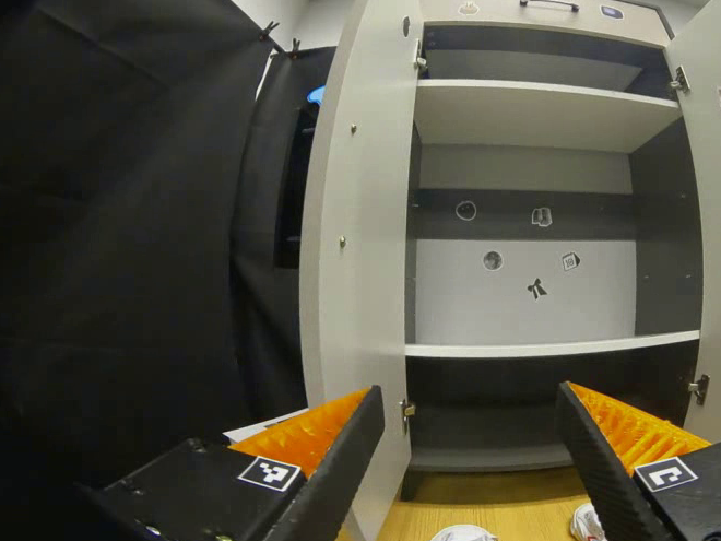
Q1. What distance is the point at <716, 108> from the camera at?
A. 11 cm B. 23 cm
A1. B.

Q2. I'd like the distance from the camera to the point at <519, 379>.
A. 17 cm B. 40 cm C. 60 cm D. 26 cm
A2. C.

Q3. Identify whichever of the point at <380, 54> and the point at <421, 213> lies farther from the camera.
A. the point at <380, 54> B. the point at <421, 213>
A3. B.

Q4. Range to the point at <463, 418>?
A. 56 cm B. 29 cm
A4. A.

